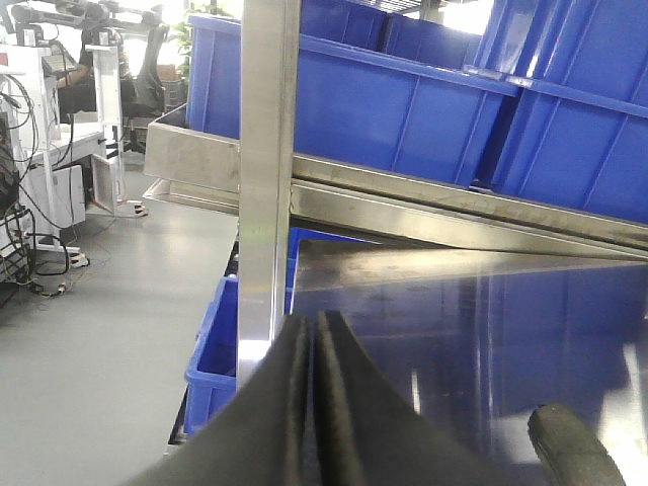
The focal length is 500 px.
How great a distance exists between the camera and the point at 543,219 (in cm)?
69.3

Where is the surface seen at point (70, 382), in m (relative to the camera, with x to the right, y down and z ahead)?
(-0.733, 0.490, 1.538)

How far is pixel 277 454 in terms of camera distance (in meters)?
0.065

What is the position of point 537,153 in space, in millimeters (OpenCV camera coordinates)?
(319, -97, 708)

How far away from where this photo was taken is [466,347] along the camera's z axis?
17.08 inches

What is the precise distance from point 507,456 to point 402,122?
506 mm

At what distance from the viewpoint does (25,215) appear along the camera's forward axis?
6.579 ft

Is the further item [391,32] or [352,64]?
[391,32]

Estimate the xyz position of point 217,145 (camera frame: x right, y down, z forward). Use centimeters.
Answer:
(-12.2, -9.9, 64.9)

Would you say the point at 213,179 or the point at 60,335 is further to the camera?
the point at 60,335

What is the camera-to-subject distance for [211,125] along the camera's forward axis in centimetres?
72.0

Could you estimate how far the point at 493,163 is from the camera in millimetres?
758

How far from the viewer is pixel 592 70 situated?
2.184 ft

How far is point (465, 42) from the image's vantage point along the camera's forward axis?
42.29 inches

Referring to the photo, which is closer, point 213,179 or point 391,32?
point 213,179

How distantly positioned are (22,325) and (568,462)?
75.91 inches

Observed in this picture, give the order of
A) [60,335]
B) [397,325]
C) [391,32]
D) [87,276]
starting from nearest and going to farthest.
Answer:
[397,325] < [391,32] < [60,335] < [87,276]

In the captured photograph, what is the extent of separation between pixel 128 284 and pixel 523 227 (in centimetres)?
182.5

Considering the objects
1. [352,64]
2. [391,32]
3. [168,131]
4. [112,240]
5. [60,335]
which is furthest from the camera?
[112,240]

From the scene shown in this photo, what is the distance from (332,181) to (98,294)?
1.663 meters

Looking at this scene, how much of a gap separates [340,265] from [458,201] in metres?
0.212

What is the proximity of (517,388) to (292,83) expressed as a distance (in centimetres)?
39.4

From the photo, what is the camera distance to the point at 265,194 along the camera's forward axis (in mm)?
623
